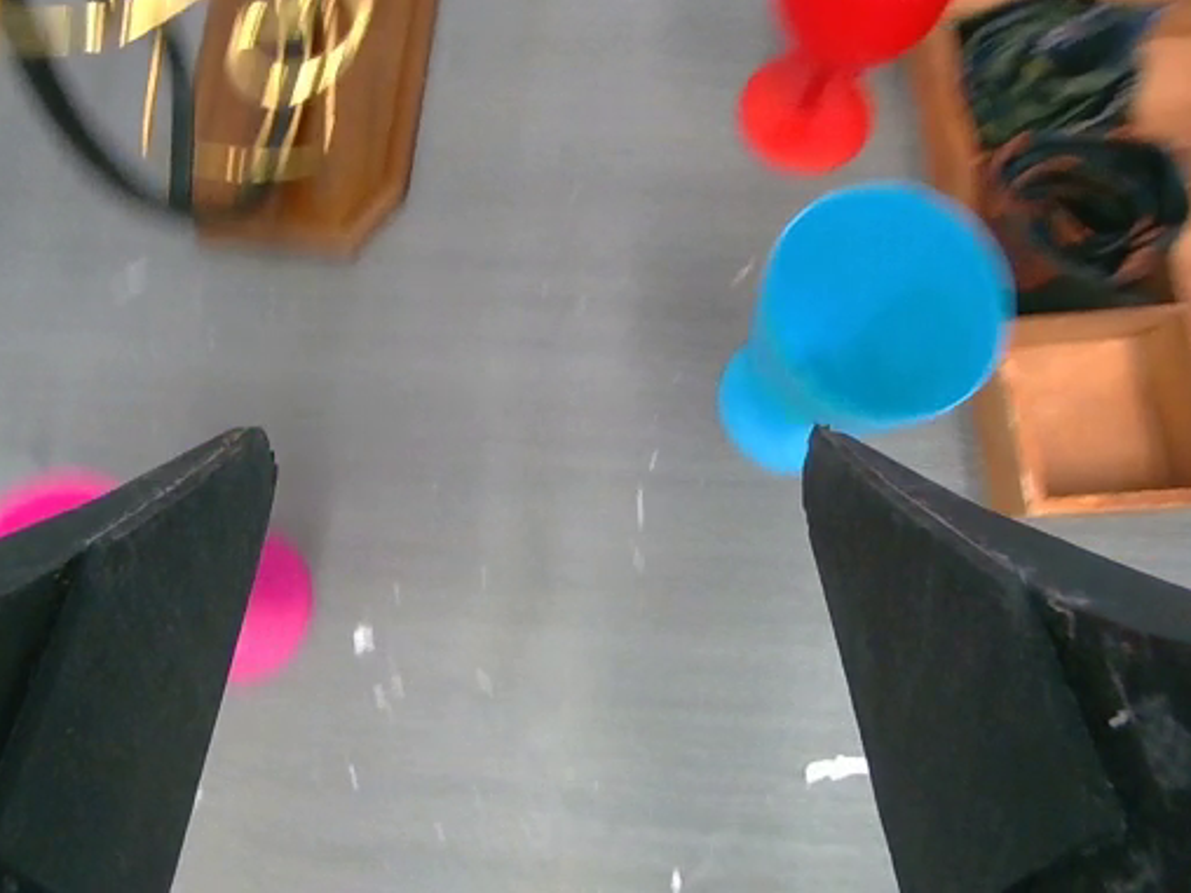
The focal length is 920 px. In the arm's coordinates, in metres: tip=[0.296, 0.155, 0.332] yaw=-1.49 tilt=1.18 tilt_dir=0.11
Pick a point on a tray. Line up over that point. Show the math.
Tray: pixel (1173, 401)
Going straight down, the gripper lands at: (597, 571)
Gap right in the picture: about 0.278 m
Gap up in the picture: about 0.075 m
Picture right, in the arm's axes = (cos(yaw), sin(yaw)) = (cos(-1.49), sin(-1.49)) = (0.081, -0.997)
Picture up, in the arm's axes = (-sin(yaw), cos(yaw)) = (0.997, 0.081)
Move = gap right * picture right + gap up * picture up = 0.278 * (0.081, -0.997) + 0.075 * (0.997, 0.081) = (0.097, -0.271) m
Goal = tip + move = (0.296, 0.155) + (0.097, -0.271) = (0.393, -0.116) m
Length of the move = sqrt(0.097^2 + (-0.271)^2) = 0.288 m
Already lined up (within 0.02 m)? 0.288 >= 0.02, so no
